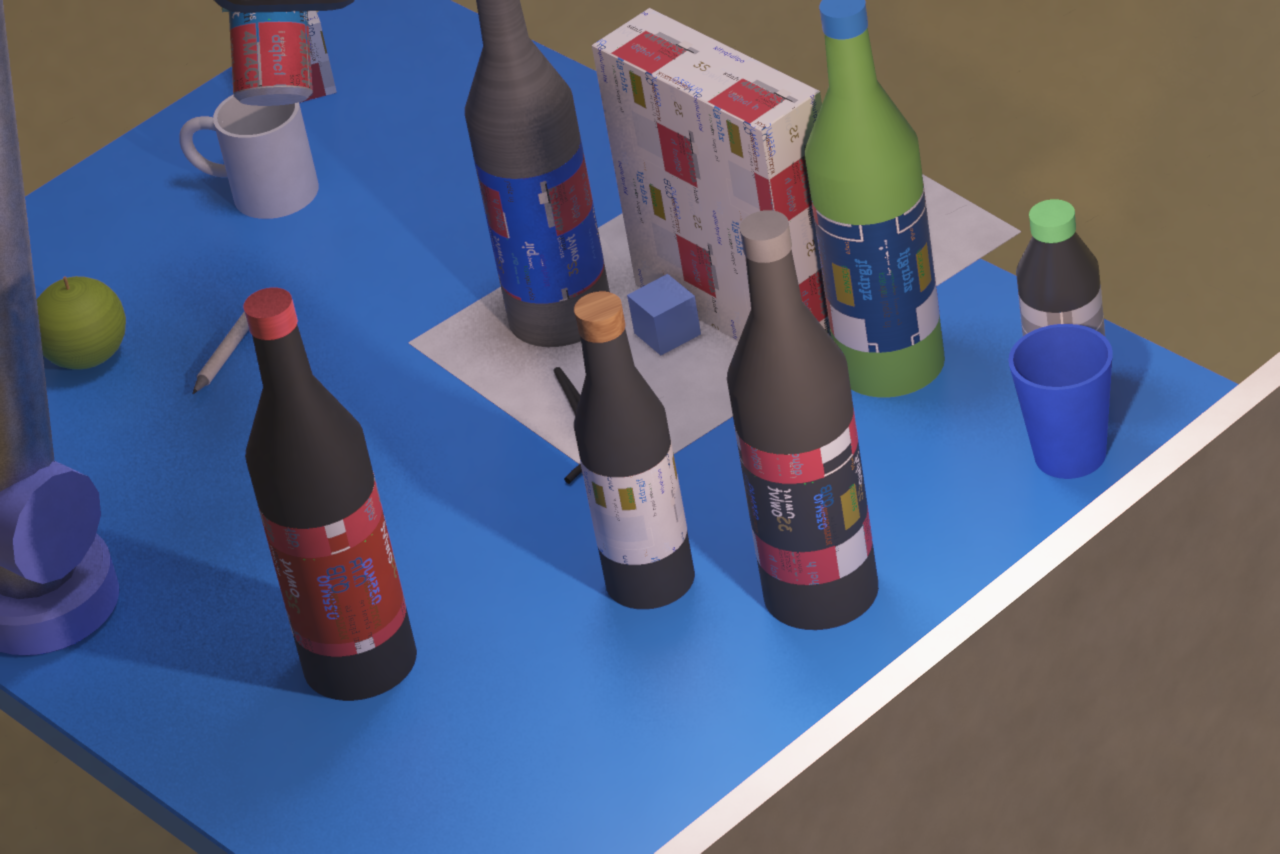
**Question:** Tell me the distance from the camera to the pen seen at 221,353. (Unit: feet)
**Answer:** Approximately 9.5 ft

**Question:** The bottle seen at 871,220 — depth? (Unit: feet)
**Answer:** Approximately 8.8 ft

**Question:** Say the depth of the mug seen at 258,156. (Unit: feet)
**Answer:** Approximately 9.9 ft

